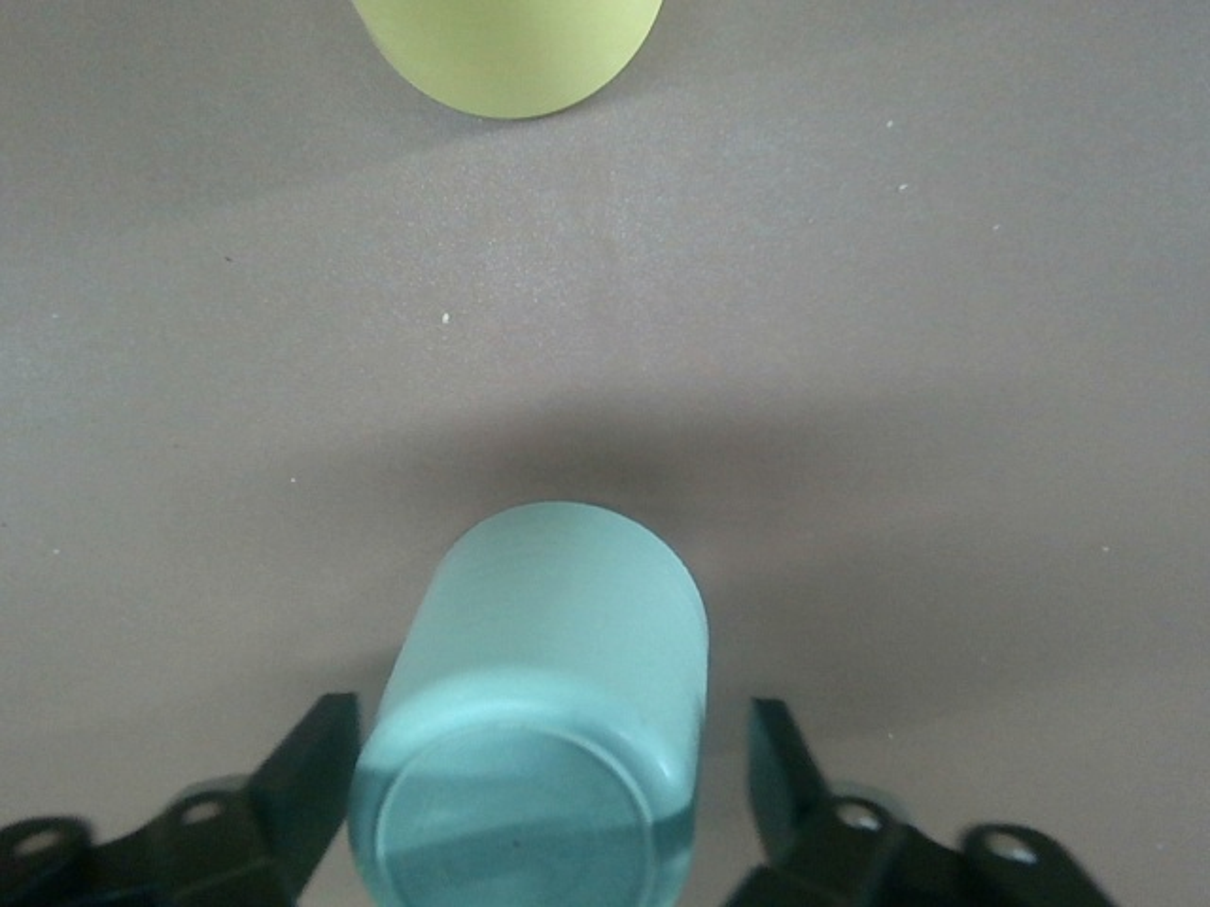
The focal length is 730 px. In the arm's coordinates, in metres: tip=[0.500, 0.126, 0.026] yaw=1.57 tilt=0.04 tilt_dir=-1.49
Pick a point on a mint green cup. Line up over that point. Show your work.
Mint green cup: at (526, 775)
Spot straight below the gripper: (561, 722)
Offset right in the picture ~ 0.000 m
Offset up in the picture ~ 0.017 m, after correcting for the viewing angle (in raw pixels, the point is below the landing spot)
Picture right, in the arm's axes = (cos(yaw), sin(yaw)) = (cos(1.57), sin(1.57)) = (0.001, 1.000)
Picture up, in the arm's axes = (-sin(yaw), cos(yaw)) = (-1.000, 0.001)
Move = offset right * picture right + offset up * picture up = 0.000 * (0.001, 1.000) + 0.017 * (-1.000, 0.001) = (-0.017, 0.000) m
Goal = tip + move = (0.500, 0.126) + (-0.017, 0.000) = (0.483, 0.126) m
Distance to move = sqrt((-0.017)**2 + 0.000**2) = 0.017 m
Lined up to begin with (within 0.02 m)? 0.017 < 0.02, so yes
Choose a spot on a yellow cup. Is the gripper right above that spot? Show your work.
Yellow cup: at (488, 57)
Spot straight below the gripper: (561, 722)
Offset right in the picture ~ -0.012 m
Offset up in the picture ~ 0.141 m
Picture right, in the arm's axes = (cos(yaw), sin(yaw)) = (cos(1.57), sin(1.57)) = (0.001, 1.000)
Picture up, in the arm's axes = (-sin(yaw), cos(yaw)) = (-1.000, 0.001)
Move = offset right * picture right + offset up * picture up = -0.012 * (0.001, 1.000) + 0.141 * (-1.000, 0.001) = (-0.141, -0.012) m
Goal = tip + move = (0.500, 0.126) + (-0.141, -0.012) = (0.359, 0.114) m
Distance to move = sqrt((-0.141)**2 + (-0.012)**2) = 0.142 m
Lined up (within 0.02 m)? 0.142 >= 0.02, so no
